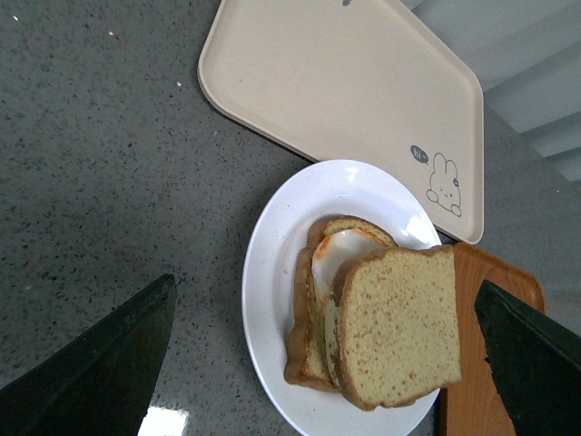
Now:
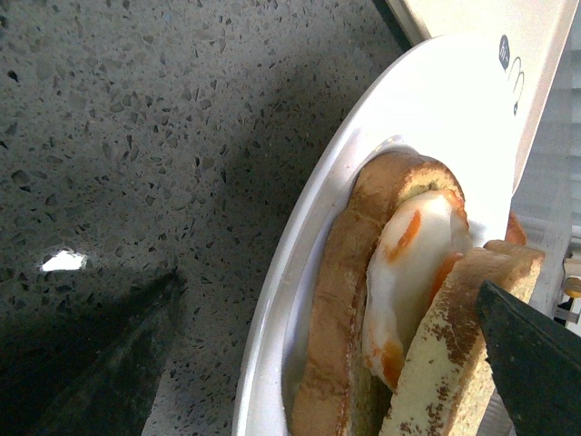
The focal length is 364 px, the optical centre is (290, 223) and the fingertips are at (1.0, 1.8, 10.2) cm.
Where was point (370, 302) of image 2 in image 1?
[315, 281]
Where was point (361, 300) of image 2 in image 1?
[311, 280]
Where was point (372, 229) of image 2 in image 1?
[312, 250]
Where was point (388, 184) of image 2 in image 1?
[318, 229]
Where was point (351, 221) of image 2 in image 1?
[305, 249]
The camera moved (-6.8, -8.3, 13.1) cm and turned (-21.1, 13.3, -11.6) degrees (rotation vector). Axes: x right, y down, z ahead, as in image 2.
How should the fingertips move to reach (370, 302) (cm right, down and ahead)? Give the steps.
Same point in image 1: (315, 281)
Lens distortion: small
With the camera's turn undone = (315, 281) rotated by (21.1, -13.3, 11.6) degrees = (231, 141)
Shift in y = 141 - 302 = -161 px
Pixels from centre = 141 - 223 = -82 px
Depth = (focal length * move down - pixels from centre * move ahead) / shift = (364 * (-8.3) - (-82) * 13.1) / (-161) = (-3021.2 - (-1074.2)) / (-161) = -1947 / (-161) = 12.1 cm
Right of the camera = (x - centre x) * depth / focal length = (370 - 290) * 12.1 / 364 = 2.7 cm
Down from the camera = (y - centre y) * depth / focal length = (302 - 223) * 12.1 / 364 = 2.6 cm
From the fingertips = (right, down, depth) - fingertips = (2.7, 2.6, 12.1) - (1.0, 1.8, 10.2) = (1.7, 0.8, 1.9) cm
Between the fingers? maybe
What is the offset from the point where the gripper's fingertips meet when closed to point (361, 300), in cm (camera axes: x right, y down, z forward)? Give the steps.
Same point in image 1: (311, 280)
Lens distortion: small
With the camera's turn undone = (311, 280) rotated by (21.1, -13.3, 11.6) degrees = (227, 139)
Shift in y = 139 - 300 = -161 px
Pixels from centre = 139 - 223 = -84 px
Depth = (focal length * move down - pixels from centre * move ahead) / shift = (364 * (-8.3) - (-84) * 13.1) / (-161) = (-3021.2 - (-1100.4)) / (-161) = -1920.8 / (-161) = 11.9 cm
Right of the camera = (x - centre x) * depth / focal length = (361 - 290) * 11.9 / 364 = 2.3 cm
Down from the camera = (y - centre y) * depth / focal length = (300 - 223) * 11.9 / 364 = 2.5 cm
From the fingertips = (right, down, depth) - fingertips = (2.3, 2.5, 11.9) - (1.0, 1.8, 10.2) = (1.3, 0.7, 1.7) cm
Between the fingers? maybe
